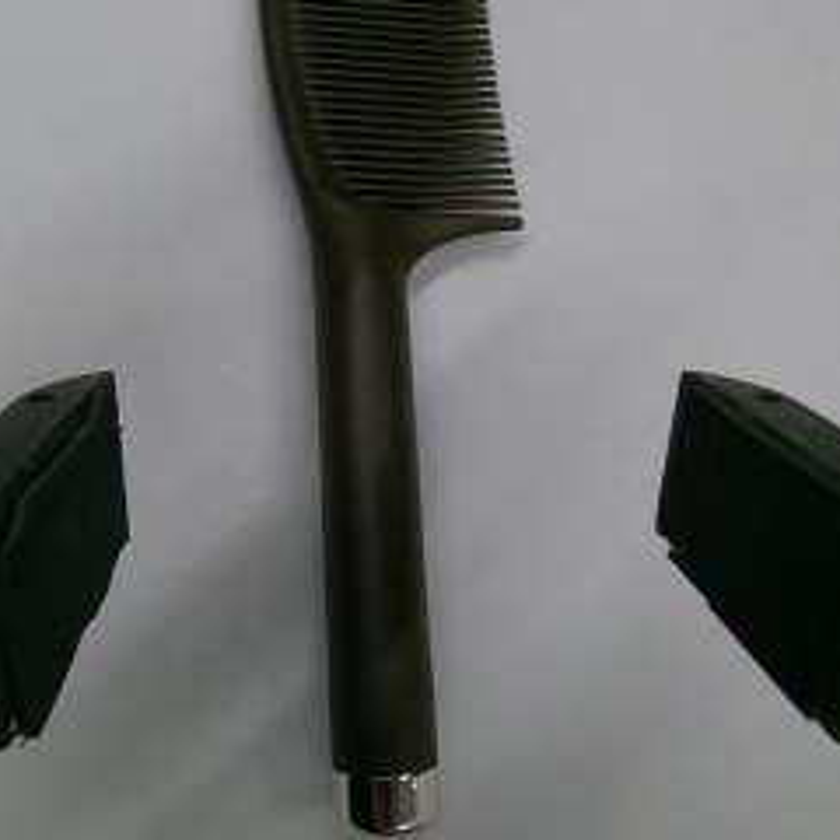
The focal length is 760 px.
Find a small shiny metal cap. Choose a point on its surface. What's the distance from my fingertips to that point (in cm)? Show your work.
Where the fingertips would meet: at (415, 463), depth: about 11.2 cm
Small shiny metal cap: at (386, 803), depth: about 12.9 cm
Ahead = object depth - fingertip depth = 12.9 - 11.2 = 1.7 cm
Right of the fingertips: about -0.3 cm
Down from the fingertips: about 5.9 cm
Straight-line distance = sqrt(ahead^2 + right^2 + down^2) = sqrt(1.7^2 + (-0.3)^2 + 5.9^2) = 6.1 cm
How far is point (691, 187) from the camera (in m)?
0.171
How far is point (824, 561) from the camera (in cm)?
7.5
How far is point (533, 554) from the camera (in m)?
0.155
